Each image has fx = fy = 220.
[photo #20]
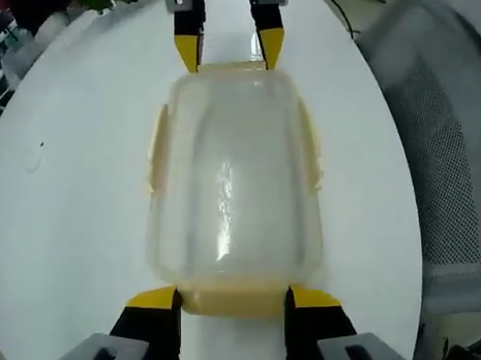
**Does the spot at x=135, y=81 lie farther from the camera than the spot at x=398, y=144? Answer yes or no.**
yes

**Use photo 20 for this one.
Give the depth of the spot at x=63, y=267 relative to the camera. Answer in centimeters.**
roughly 19.8 cm

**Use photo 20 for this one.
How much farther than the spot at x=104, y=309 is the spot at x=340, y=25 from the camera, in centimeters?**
roughly 14.9 cm

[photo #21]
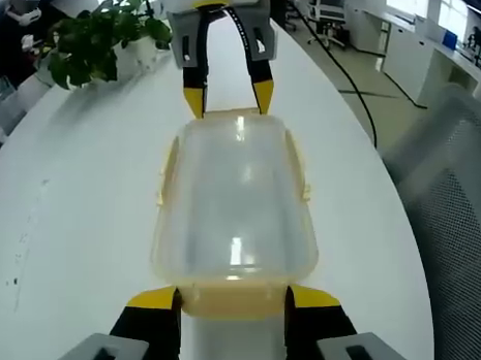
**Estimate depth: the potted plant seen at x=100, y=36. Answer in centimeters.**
roughly 36.4 cm

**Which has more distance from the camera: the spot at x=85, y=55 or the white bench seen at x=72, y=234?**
the spot at x=85, y=55

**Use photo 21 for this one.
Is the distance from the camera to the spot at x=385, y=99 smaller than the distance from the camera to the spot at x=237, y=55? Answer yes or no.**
no

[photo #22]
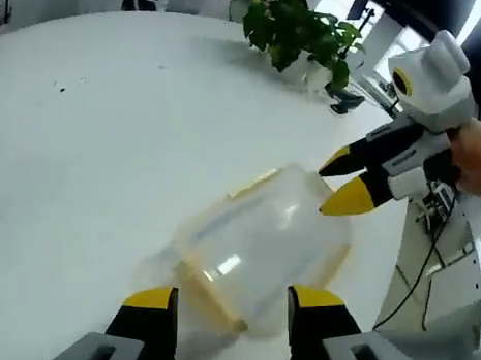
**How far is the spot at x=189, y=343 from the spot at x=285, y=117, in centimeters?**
roughly 43.0 cm

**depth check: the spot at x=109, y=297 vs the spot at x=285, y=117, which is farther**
the spot at x=285, y=117

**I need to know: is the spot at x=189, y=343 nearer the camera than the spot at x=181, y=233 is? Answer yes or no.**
yes

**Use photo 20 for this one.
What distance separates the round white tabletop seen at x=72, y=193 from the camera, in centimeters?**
roughly 23.8 cm

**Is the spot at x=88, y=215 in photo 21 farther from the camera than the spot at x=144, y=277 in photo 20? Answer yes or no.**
yes

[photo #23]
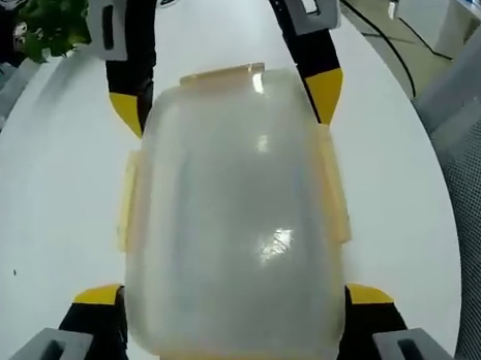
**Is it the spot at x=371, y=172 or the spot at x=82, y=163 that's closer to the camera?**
the spot at x=371, y=172

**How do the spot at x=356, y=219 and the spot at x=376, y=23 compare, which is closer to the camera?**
the spot at x=356, y=219

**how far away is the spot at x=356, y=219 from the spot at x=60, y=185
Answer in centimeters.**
roughly 35.8 cm

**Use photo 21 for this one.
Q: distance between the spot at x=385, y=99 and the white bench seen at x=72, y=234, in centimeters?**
roughly 257.8 cm

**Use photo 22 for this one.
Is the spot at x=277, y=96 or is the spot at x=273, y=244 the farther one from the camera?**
the spot at x=277, y=96

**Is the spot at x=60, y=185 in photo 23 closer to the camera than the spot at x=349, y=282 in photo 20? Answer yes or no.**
no

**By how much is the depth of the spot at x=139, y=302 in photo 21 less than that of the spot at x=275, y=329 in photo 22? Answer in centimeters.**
9.8 cm

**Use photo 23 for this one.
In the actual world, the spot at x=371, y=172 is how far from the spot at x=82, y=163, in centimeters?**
roughly 33.6 cm

